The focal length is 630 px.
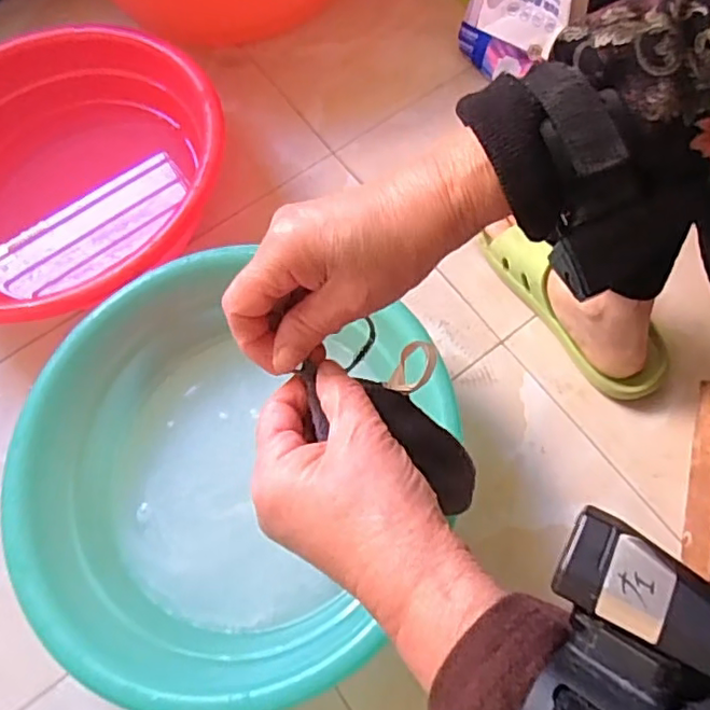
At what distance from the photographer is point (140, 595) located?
0.547 metres

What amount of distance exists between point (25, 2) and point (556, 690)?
0.980 m

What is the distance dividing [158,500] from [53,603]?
11.4cm

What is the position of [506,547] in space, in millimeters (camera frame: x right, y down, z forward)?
(131, 160, 558)

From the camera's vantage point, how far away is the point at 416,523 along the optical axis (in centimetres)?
25.5

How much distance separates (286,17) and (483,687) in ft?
2.398

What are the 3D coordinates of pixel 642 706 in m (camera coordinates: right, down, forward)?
(0.092, 0.109, 0.212)

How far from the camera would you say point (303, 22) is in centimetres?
75.2

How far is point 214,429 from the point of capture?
58.5 centimetres

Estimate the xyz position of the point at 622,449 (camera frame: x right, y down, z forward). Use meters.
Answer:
(0.244, 0.083, 0.577)

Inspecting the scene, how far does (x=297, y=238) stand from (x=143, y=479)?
37.5 cm

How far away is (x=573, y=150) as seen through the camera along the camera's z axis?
0.247 m

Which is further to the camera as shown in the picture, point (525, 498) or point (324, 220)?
point (525, 498)

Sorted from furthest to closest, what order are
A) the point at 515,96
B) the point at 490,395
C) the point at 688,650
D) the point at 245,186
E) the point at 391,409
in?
the point at 245,186 → the point at 490,395 → the point at 391,409 → the point at 515,96 → the point at 688,650

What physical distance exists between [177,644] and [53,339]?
0.327m

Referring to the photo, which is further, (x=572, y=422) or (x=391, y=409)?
(x=572, y=422)

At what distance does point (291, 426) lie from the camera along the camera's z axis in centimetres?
29.4

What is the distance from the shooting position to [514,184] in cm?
25.9

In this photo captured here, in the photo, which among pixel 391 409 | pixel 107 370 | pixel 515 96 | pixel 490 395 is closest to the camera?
pixel 515 96

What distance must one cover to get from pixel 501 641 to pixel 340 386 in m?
0.123

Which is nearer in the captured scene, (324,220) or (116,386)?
(324,220)

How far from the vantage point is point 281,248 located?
271 millimetres

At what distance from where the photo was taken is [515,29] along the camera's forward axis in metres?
0.662
